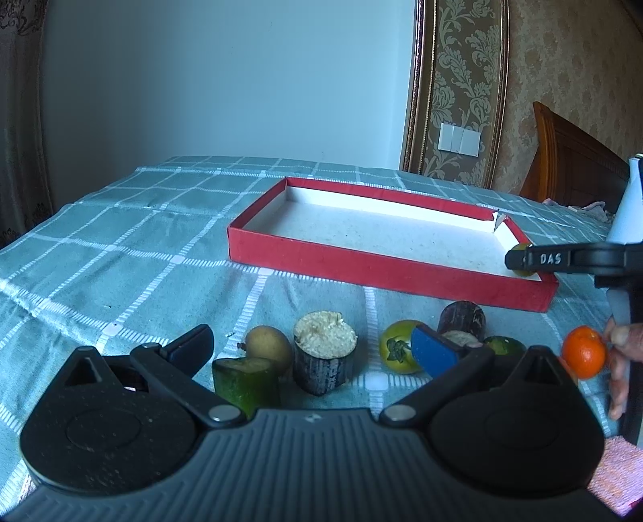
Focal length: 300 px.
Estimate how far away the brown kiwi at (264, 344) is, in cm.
16.1
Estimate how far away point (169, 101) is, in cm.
73.2
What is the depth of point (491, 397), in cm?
5.9
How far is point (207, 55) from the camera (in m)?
0.690
